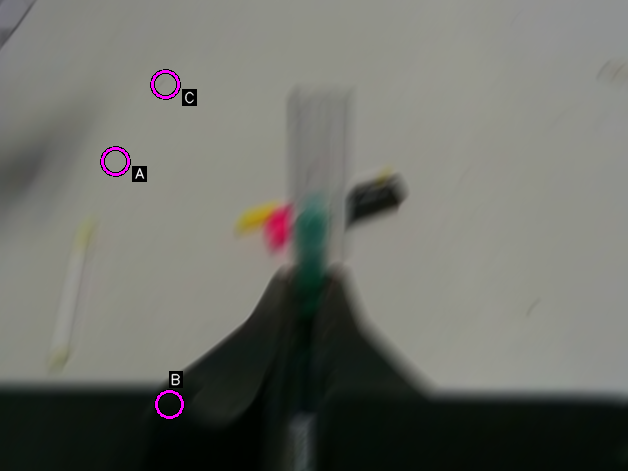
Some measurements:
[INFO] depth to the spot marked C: 58.1 centimetres
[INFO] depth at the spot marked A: 52.1 centimetres
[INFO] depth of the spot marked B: 3.7 centimetres
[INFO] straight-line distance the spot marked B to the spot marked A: 51.8 centimetres
